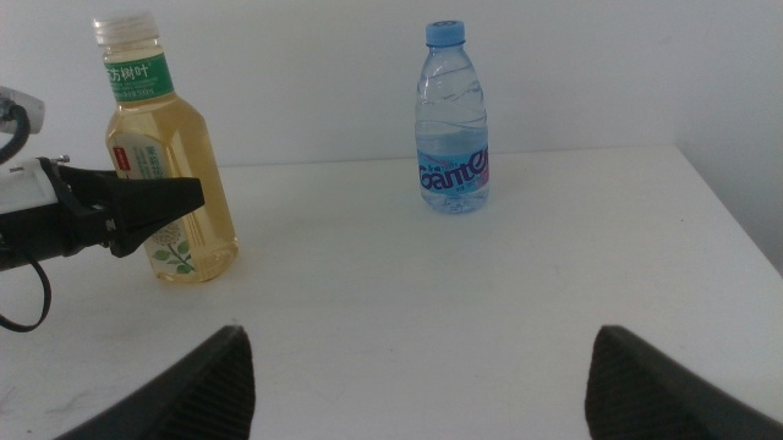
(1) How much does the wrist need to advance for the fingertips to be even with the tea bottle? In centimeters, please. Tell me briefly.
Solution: The axial distance from the jaws to the tea bottle is 28.5cm.
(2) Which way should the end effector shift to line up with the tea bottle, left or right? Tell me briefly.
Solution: For alignment with the tea bottle, the direction of travel is left.
